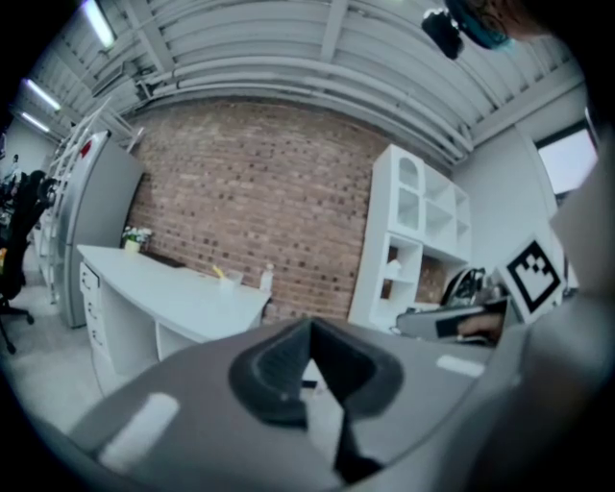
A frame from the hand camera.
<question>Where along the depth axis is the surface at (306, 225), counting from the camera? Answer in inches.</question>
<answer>39.6 inches from the camera.</answer>
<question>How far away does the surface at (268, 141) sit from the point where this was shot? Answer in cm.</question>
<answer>I'd estimate 102.3 centimetres.</answer>
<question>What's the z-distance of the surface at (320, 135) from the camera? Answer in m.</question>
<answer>Somewhere near 1.082 metres.</answer>
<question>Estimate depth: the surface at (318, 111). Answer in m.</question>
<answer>1.110 metres from the camera.</answer>
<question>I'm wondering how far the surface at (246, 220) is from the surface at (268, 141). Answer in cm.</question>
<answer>Roughly 69.5 centimetres.</answer>
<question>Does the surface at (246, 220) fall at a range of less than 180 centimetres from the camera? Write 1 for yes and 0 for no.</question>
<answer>1</answer>
